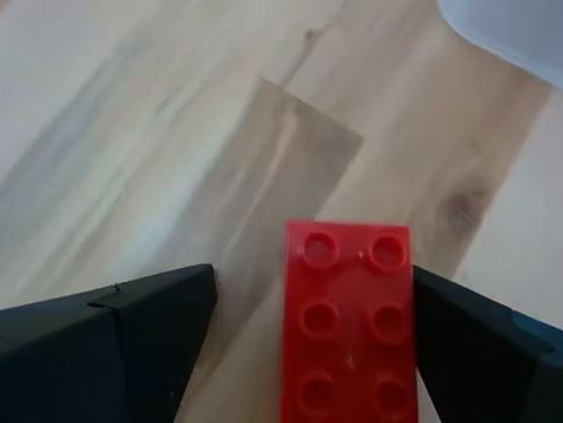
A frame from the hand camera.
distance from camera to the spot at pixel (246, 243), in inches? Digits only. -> 4.6
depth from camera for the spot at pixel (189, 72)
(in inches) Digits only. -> 5.1
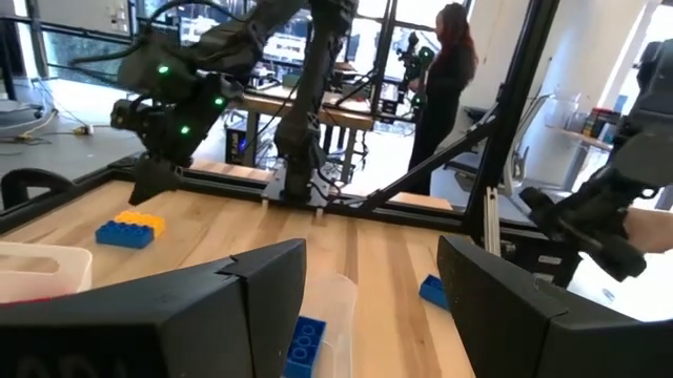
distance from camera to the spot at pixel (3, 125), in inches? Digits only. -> 115.8
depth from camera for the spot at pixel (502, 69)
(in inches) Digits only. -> 165.9
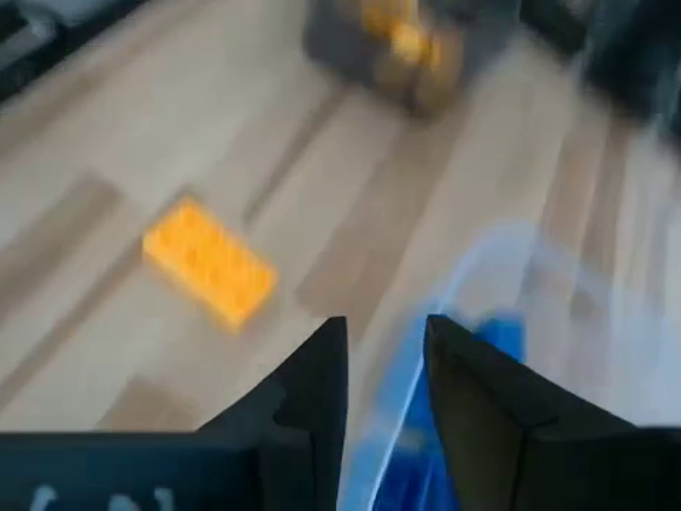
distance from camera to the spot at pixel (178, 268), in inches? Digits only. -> 8.6
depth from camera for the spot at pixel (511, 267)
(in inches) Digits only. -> 13.0
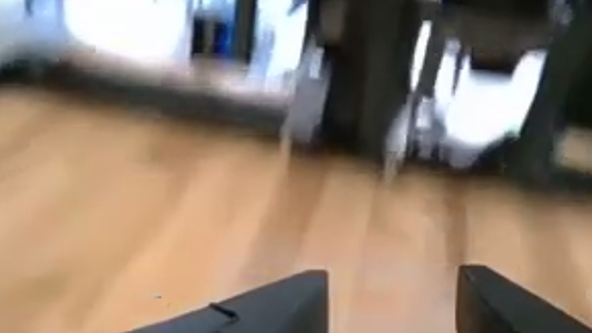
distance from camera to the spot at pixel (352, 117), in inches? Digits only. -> 26.6
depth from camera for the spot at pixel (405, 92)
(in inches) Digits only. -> 25.5
